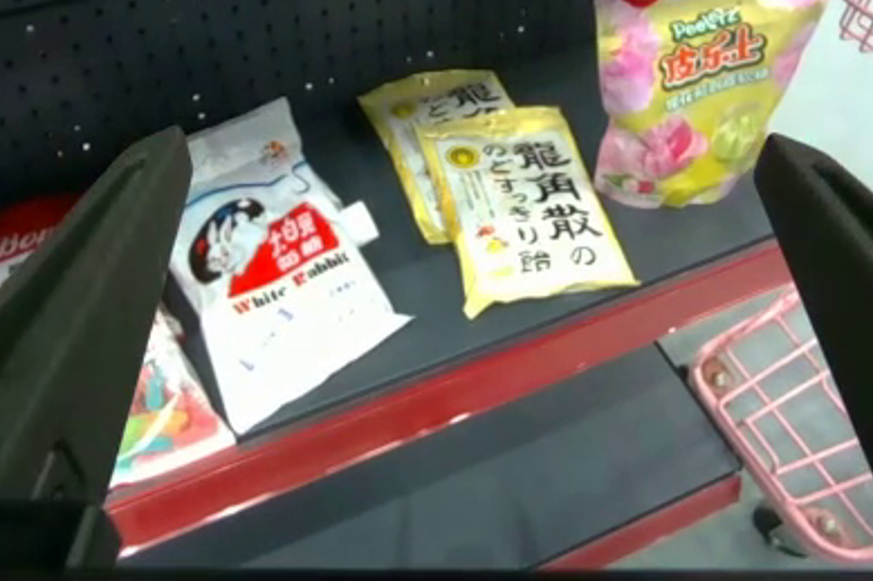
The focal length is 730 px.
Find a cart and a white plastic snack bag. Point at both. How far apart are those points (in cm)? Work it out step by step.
Cart: at (791, 445), depth ~ 94.1 cm
White plastic snack bag: at (268, 263), depth ~ 51.5 cm
Offset across the image ~ 64.6 cm
Depth offset = 94.1 - 51.5 = 42.6 cm
Distance = sqrt(offset across the image**2 + depth offset**2) = sqrt(64.6**2 + 42.6**2) = 77.4 cm
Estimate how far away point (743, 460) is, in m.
0.846
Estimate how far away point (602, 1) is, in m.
0.512
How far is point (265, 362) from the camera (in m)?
0.485
